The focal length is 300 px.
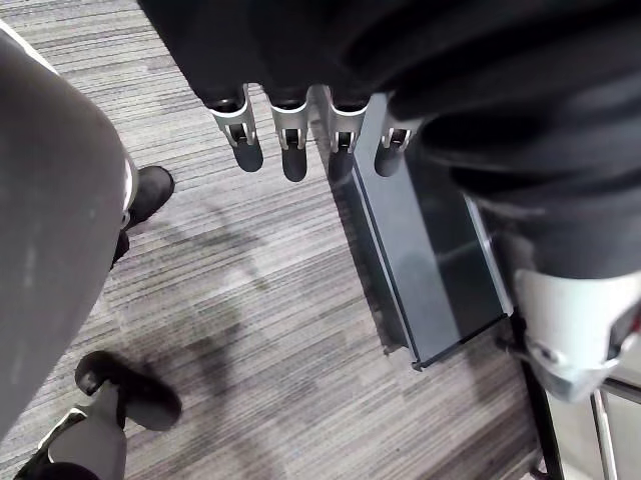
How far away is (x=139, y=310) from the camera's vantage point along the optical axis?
0.549 m

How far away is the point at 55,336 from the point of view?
14.1cm

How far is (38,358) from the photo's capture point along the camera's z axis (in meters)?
0.133

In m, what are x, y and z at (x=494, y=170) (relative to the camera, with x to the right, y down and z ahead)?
(0.035, -0.017, 0.066)

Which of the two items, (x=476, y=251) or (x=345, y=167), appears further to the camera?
(x=476, y=251)

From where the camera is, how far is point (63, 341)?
15.0cm

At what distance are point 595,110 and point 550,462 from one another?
121.1 cm

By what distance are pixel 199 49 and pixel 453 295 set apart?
60.6 centimetres

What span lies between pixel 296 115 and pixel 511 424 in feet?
3.403

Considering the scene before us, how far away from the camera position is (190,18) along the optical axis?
65 mm

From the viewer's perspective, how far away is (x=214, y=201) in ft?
1.946

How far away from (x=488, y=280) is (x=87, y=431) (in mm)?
680

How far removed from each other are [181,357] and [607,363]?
2.043ft

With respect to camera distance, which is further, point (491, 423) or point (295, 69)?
point (491, 423)

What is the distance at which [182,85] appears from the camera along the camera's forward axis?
56.9 cm

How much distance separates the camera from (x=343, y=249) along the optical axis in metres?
0.682

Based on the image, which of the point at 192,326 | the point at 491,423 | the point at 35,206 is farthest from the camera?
the point at 491,423

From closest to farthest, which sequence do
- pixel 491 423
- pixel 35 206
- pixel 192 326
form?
pixel 35 206 → pixel 192 326 → pixel 491 423

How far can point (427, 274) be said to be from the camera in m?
0.576

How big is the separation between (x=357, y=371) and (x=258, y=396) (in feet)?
0.716

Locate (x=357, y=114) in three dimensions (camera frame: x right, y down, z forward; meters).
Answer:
(0.011, -0.055, 0.124)

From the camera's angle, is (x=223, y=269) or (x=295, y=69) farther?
(x=223, y=269)

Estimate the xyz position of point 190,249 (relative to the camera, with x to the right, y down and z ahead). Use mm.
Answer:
(-263, 2, 579)
